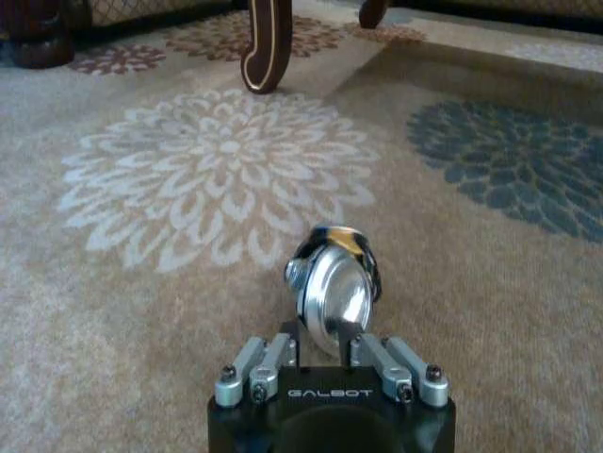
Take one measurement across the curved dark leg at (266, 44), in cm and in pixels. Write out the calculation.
Actual size ≈ 7.8 cm
Edge pixels: (251, 43), (290, 48)
Size in pixels = √((290 - 251)² + (48 - 43)²) = 39 px
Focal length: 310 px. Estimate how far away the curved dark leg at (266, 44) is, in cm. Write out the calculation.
Depth = focal length · actual size / size in pixels = 310 · 7.8 / 39 = 62.0 cm
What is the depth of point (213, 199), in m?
0.379
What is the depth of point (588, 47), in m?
1.041
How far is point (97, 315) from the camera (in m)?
0.263
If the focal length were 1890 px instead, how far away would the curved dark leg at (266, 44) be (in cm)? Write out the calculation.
Depth = focal length · actual size / size in pixels = 1890 · 7.8 / 39 = 378.0 cm
